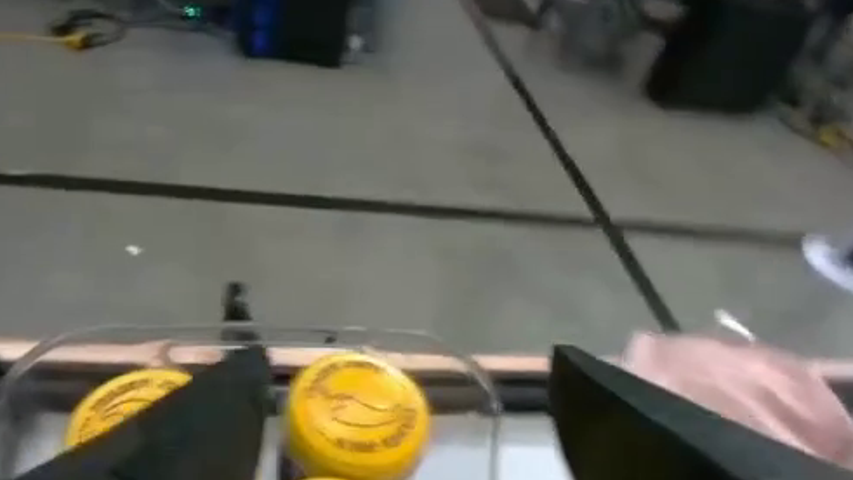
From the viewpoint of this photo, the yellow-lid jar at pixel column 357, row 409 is 8 inches away.
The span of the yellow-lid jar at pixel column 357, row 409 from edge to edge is 2 inches.
